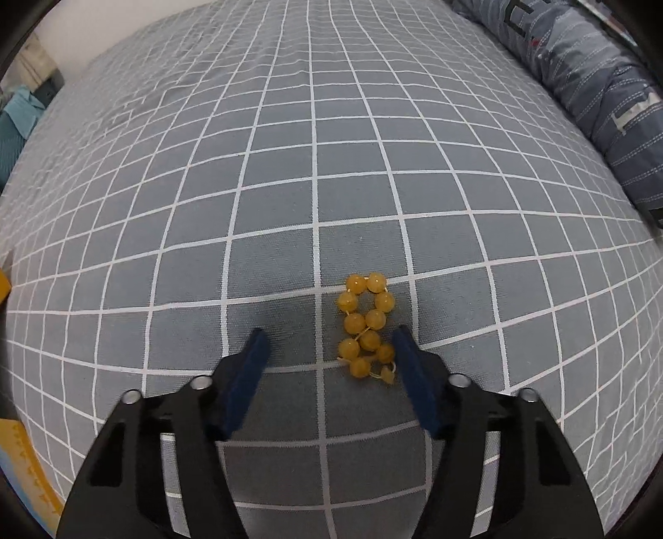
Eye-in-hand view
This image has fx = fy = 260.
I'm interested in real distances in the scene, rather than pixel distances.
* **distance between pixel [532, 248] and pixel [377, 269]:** 0.116 meters
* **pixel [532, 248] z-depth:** 0.134 meters
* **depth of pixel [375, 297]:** 0.120 meters
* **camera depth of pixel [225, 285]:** 0.127 meters
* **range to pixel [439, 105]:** 0.200 meters
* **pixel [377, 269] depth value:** 0.130 meters
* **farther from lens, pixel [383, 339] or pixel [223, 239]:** Pixel [223, 239]
